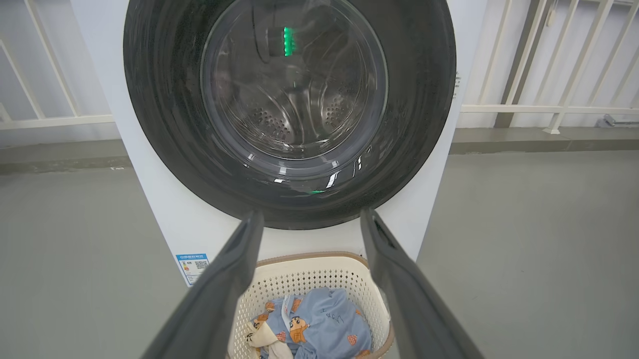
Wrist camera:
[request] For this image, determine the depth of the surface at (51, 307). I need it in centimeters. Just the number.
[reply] 54.1
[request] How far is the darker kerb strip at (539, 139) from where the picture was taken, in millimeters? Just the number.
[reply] 1288
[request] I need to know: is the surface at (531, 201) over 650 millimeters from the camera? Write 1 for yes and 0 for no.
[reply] 1
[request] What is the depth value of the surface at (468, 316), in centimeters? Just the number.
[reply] 53.3
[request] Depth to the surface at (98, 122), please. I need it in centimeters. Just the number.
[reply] 104.3
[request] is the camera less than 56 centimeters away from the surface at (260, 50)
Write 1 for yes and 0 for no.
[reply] 1
